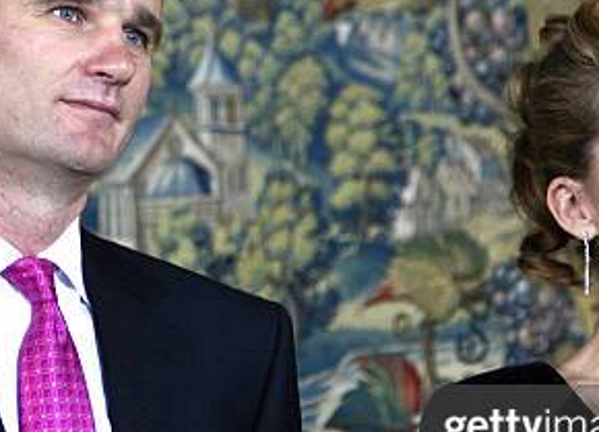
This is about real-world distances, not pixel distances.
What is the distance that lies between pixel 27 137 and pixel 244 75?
339 centimetres

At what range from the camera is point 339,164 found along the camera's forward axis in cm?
833

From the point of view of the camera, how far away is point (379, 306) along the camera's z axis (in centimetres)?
828

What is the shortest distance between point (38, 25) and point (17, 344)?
0.36 meters

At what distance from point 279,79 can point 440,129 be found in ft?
1.03

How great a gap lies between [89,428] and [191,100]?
3.44 metres

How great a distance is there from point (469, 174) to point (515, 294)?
0.79 ft

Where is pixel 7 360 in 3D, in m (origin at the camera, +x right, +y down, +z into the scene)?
(-0.32, 0.16, 4.89)

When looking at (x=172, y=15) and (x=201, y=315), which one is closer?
(x=201, y=315)

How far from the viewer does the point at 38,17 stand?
5.02m

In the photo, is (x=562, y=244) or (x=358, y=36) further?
(x=358, y=36)

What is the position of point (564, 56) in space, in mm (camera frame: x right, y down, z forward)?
(330, -198, 5594)

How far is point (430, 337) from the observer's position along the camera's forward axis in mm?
8294

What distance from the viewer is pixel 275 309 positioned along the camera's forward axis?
17.6 ft

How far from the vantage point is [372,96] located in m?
8.35

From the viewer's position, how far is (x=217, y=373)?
516 cm

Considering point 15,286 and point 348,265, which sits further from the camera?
point 348,265

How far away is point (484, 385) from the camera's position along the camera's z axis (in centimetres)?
554

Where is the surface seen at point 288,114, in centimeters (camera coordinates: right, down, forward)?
(-2, -19, 832)

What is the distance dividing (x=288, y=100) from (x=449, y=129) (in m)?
0.31

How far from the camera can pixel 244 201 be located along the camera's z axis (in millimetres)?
8307
